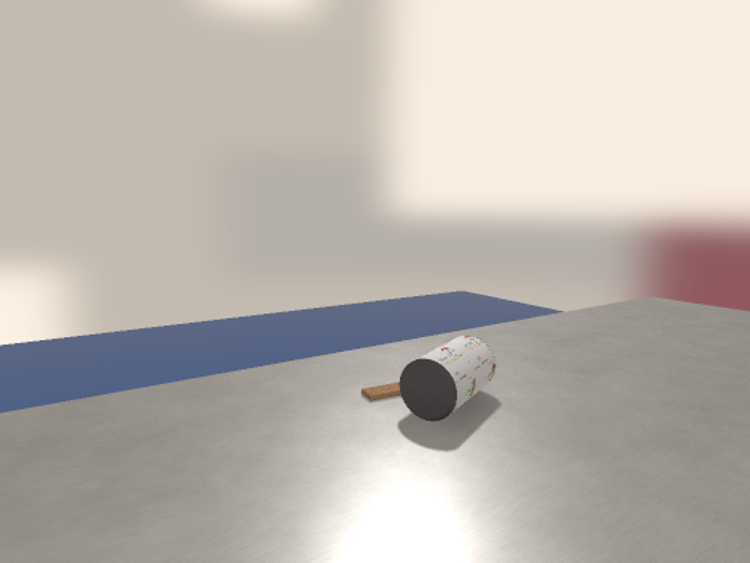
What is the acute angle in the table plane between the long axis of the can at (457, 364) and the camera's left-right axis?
about 57°

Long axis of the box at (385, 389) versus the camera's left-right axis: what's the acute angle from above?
about 28°

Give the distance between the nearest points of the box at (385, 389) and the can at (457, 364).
about 0.025 m

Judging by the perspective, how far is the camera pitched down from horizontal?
about 9°

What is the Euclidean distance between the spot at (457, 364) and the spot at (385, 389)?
about 0.107 m

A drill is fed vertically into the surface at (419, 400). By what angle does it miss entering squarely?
about 90°

